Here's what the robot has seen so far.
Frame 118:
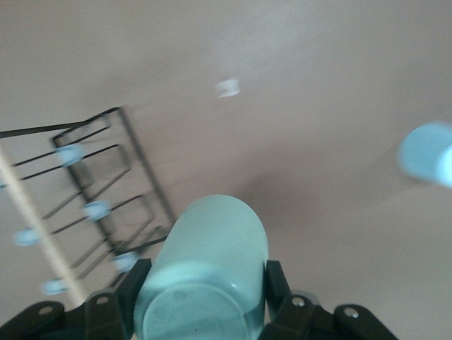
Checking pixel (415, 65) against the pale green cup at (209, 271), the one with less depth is the pale green cup at (209, 271).
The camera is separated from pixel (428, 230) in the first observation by 41.6 cm.
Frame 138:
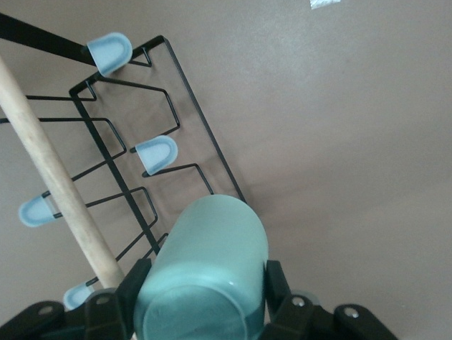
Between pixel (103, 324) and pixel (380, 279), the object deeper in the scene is pixel (380, 279).
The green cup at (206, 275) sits 11.0 cm from the camera.
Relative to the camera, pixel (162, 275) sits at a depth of 11.4 cm.
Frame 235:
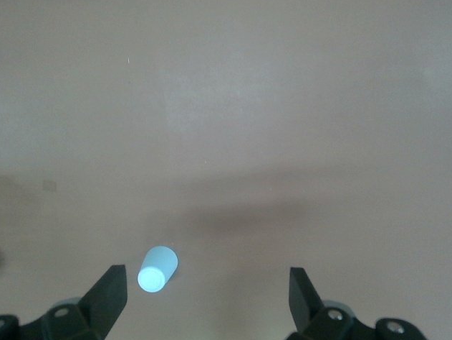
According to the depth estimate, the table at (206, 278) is 64.6 cm from the camera.
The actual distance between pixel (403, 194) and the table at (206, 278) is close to 48.5 cm.
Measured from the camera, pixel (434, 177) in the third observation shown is 59.8 cm away.
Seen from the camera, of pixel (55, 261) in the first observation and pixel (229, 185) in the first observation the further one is pixel (229, 185) in the first observation.
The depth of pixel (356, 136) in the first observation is 39.5 cm.
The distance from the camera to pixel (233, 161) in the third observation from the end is 42.8 cm.
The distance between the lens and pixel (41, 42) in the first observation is 41.9 cm.
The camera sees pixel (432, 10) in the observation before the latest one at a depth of 26.3 cm.
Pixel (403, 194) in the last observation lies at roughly 60.5 cm from the camera.
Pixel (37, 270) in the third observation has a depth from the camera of 65.3 cm.
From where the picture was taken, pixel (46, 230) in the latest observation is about 63.7 cm away.
